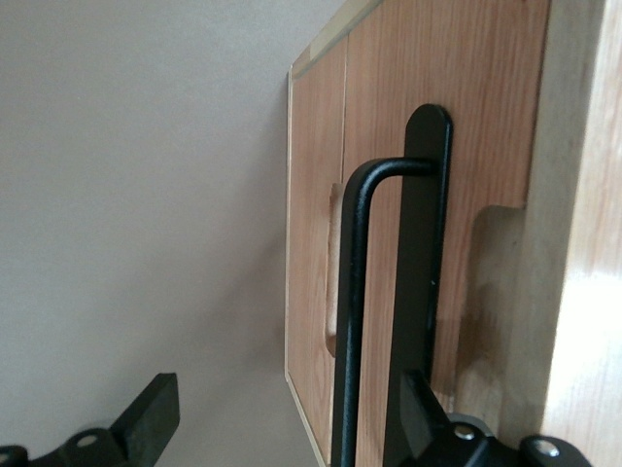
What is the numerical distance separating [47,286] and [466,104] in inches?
15.01

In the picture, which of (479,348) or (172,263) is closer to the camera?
(479,348)

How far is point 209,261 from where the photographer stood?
0.38 meters

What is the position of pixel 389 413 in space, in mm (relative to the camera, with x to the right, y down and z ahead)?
(34, 79, 171)

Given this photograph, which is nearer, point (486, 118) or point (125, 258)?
point (486, 118)

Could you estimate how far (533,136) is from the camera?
0.334ft

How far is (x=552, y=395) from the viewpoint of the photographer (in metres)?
0.10

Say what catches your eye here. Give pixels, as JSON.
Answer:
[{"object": "wire handle", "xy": [352, 322]}]

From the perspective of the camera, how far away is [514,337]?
0.11 metres

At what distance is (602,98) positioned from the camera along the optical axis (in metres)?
0.09

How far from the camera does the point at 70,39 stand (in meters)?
0.32

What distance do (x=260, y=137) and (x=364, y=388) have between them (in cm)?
26.4

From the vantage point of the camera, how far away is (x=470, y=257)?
0.13 m

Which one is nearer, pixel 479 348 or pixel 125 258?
pixel 479 348

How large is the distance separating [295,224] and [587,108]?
28.3cm

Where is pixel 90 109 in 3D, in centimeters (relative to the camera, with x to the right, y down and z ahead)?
(-19.7, -11.4, 33.1)

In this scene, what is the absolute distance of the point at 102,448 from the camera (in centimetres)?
10.0
